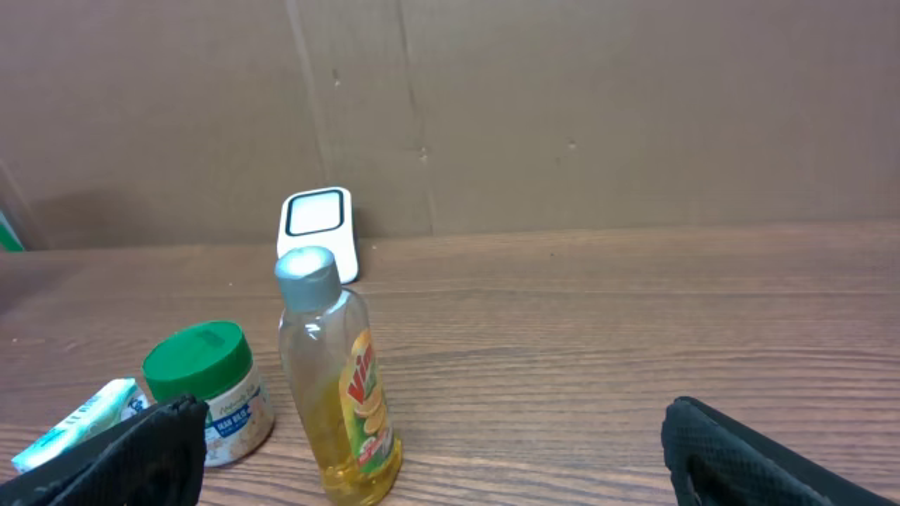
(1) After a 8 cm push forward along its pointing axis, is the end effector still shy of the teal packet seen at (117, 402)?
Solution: yes
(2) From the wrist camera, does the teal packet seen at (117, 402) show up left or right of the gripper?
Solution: left
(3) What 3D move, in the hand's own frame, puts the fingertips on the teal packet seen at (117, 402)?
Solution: left: 22.0 cm, then down: 14.5 cm, then forward: 15.8 cm
